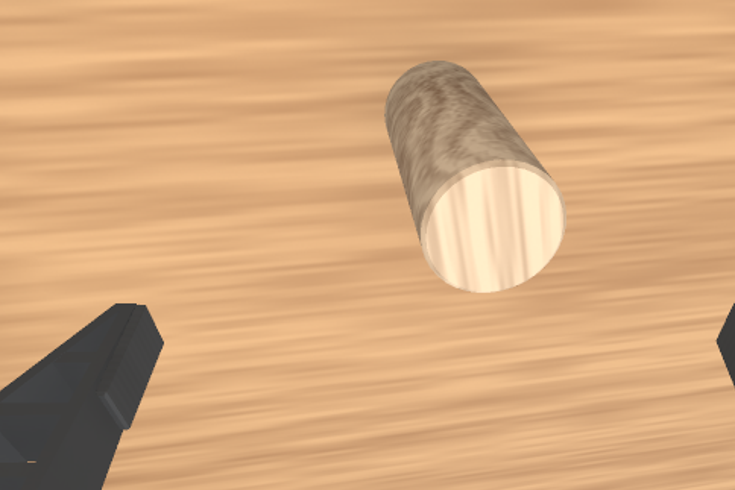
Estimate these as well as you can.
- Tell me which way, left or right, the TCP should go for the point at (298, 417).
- left
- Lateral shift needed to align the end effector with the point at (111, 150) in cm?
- left 9.1 cm
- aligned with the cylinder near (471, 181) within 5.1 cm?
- yes
